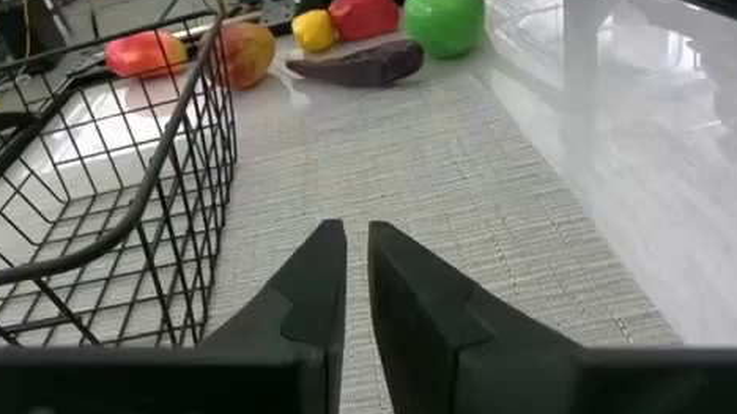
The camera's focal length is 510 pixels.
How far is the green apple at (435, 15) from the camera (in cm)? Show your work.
Actual size ≈ 7.1 cm
Opposite edges: (403, 15), (482, 15)
Size in the image = 482 - 403 = 79 px
Distance = focal length × actual size / size in the image = 510 × 7.1 / 79 = 45.8 cm
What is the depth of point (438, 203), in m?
0.293
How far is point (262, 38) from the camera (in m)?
0.511
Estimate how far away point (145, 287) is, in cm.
28.7
